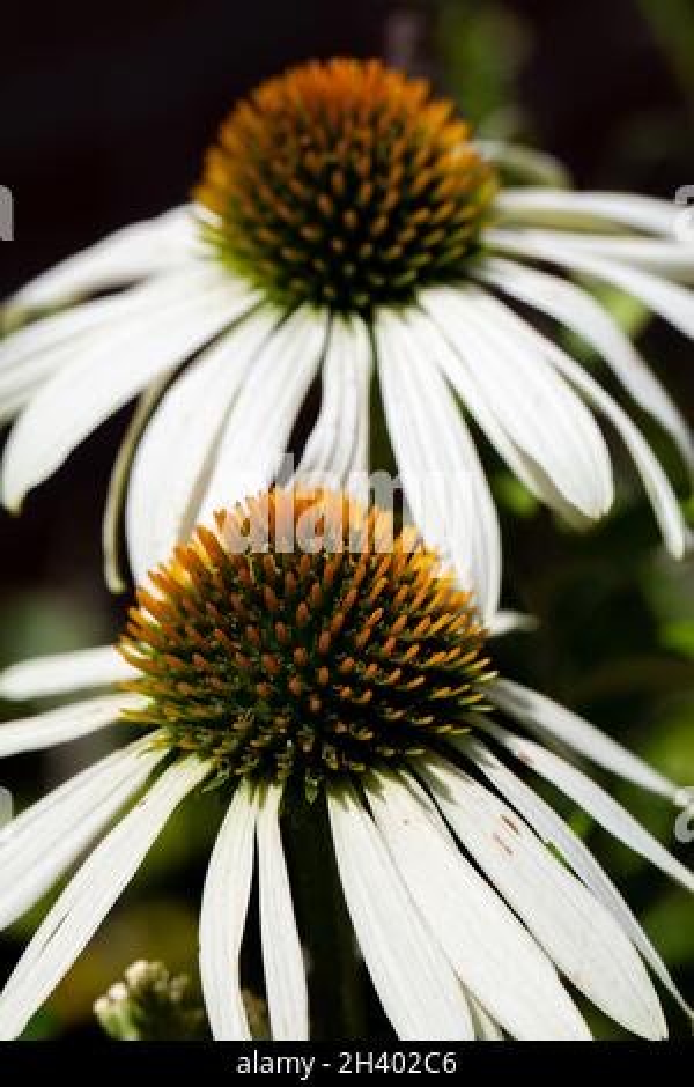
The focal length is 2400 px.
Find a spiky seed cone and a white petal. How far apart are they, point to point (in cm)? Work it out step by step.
Spiky seed cone: pixel (306, 644), depth ≈ 23.1 cm
White petal: pixel (438, 461), depth ≈ 25.3 cm
Offset across the image ≈ 2.3 cm
Depth offset = 25.3 - 23.1 = 2.2 cm
Straight-line distance = √(offset across the image² + depth offset²) = √(2.3² + 2.2²) = 3.2 cm
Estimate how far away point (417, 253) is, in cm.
28.2
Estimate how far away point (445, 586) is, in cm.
23.7
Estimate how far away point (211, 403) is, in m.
0.266
